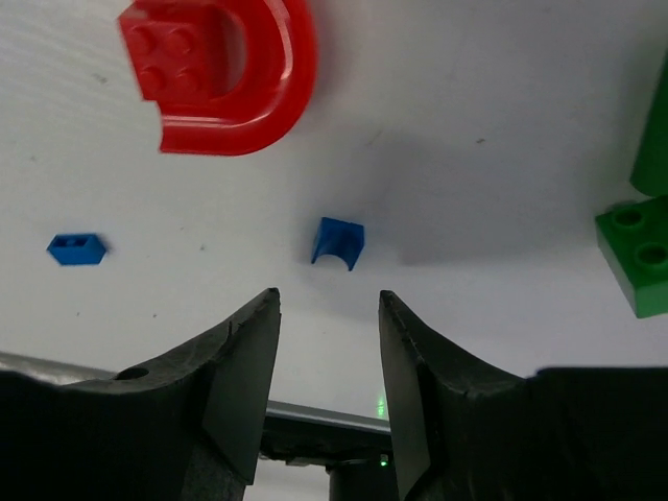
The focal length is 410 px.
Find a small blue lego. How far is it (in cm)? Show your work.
Pixel: (339, 239)
Edges: (316, 239), (362, 249)
Span in pixels = sqrt((362 - 316)^2 + (249 - 239)^2) = 47 px
Real span: about 1.7 cm
Depth = focal length * real span / span in pixels = 410 * 1.7 / 47 = 14.8 cm
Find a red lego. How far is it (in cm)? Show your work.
Pixel: (174, 41)
Edges: (137, 77), (314, 77)
Span in pixels = 314 - 137 = 177 px
Real span: about 3.8 cm
Depth = focal length * real span / span in pixels = 410 * 3.8 / 177 = 8.8 cm
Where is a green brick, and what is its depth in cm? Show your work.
Pixel: (631, 232)
Edges: (631, 205), (631, 306)
Span in pixels = 306 - 205 = 101 px
Real span: about 3.3 cm
Depth = focal length * real span / span in pixels = 410 * 3.3 / 101 = 13.4 cm
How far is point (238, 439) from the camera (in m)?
0.096
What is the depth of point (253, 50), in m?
0.090
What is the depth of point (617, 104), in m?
0.111
